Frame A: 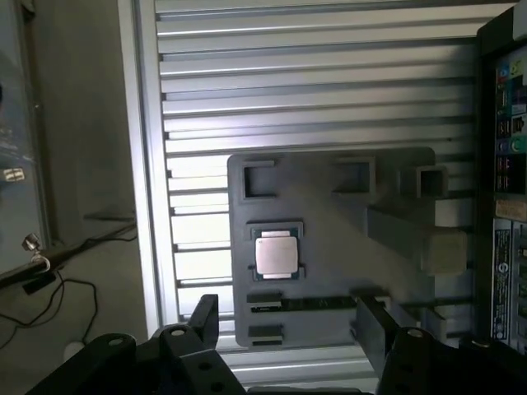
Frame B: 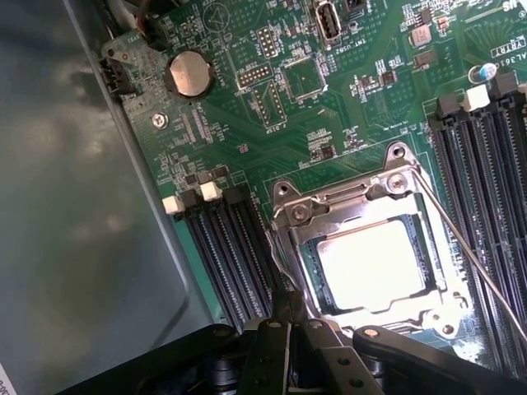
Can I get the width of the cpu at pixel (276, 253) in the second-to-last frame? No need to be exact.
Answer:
0.04 metres
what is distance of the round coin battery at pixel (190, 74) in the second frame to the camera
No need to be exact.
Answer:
0.15 metres
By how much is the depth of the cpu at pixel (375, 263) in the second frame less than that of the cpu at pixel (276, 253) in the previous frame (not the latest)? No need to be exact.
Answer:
0.16 metres
